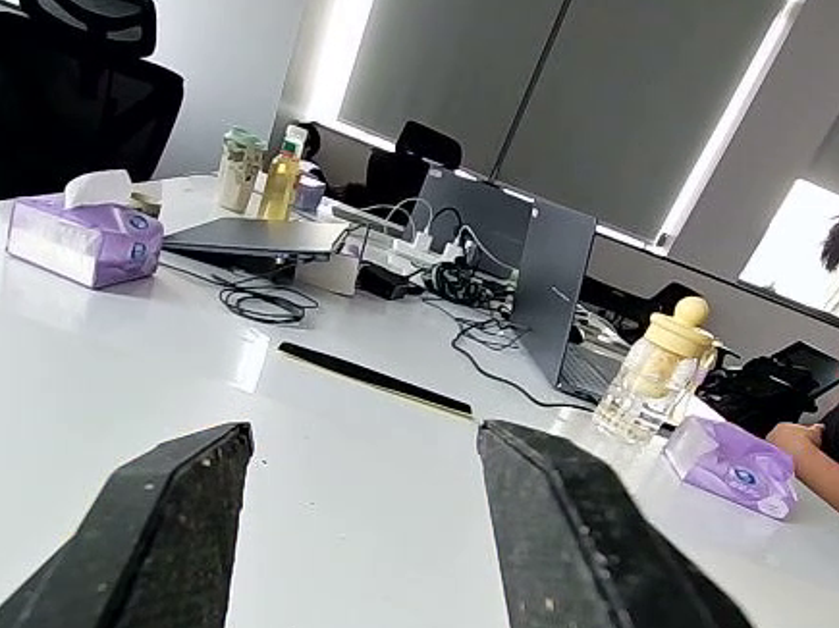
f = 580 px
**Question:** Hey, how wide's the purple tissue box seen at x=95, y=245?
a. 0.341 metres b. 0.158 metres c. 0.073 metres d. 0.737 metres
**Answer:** c

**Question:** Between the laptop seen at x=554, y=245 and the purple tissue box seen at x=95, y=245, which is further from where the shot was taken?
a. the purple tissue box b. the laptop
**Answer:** b

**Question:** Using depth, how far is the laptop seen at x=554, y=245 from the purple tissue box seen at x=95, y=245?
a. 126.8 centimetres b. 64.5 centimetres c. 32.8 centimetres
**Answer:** b

